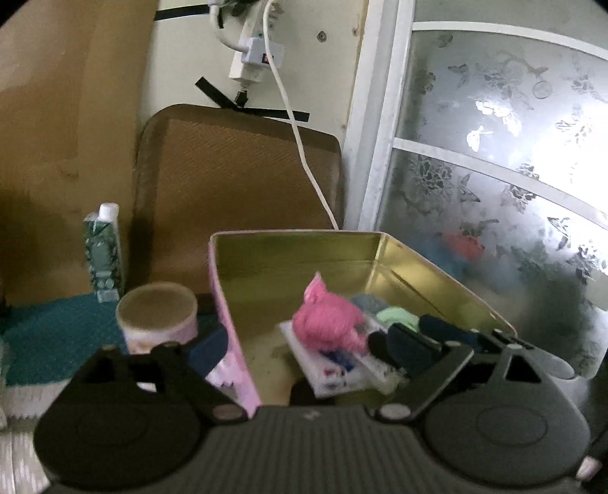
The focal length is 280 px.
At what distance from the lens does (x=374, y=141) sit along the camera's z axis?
0.55 m

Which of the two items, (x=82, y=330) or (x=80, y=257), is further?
(x=80, y=257)

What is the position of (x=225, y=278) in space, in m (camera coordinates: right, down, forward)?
(-0.125, 0.025, 0.397)

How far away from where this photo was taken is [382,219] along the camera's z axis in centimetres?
59.0

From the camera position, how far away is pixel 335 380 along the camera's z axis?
231 millimetres

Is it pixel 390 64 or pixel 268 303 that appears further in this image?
pixel 390 64

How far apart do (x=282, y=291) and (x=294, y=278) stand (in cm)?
4.0

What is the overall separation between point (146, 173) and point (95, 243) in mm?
125

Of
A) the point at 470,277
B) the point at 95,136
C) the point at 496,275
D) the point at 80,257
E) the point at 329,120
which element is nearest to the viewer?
the point at 95,136

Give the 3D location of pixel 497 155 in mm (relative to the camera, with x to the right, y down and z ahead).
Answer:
(305, -173, 366)

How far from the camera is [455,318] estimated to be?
0.36 meters

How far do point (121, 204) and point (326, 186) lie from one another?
1.154 feet

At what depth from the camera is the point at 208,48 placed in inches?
12.53

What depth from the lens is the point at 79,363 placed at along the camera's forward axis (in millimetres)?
206

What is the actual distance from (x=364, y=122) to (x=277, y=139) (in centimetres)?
20.4

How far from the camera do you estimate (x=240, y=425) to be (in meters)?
0.05

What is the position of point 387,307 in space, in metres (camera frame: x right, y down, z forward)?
(0.091, 0.056, 0.327)

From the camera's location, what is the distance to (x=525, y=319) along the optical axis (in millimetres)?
368

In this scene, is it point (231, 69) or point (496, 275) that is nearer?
point (231, 69)

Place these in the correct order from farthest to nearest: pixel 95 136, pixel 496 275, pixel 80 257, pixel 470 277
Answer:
pixel 470 277 > pixel 496 275 > pixel 80 257 > pixel 95 136

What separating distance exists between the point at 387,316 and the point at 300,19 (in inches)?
20.29

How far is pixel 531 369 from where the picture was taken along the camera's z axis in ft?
0.21

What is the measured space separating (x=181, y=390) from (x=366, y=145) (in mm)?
569
